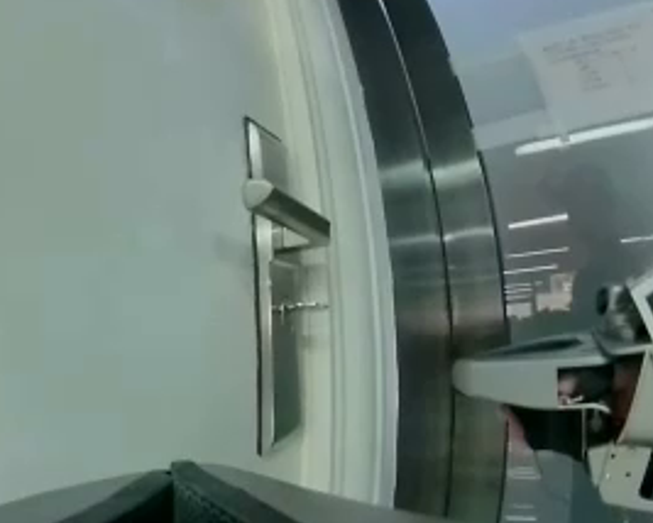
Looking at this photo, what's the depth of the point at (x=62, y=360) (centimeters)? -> Depth: 15.2 centimeters.
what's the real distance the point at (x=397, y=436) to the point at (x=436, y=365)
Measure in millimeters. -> 150 millimeters
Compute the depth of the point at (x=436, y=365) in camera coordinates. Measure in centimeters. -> Its depth is about 71.7 centimeters.
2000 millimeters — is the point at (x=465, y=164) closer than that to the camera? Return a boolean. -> True
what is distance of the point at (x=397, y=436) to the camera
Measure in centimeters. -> Its depth is about 65.3 centimeters.
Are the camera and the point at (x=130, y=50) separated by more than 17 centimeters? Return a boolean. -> True
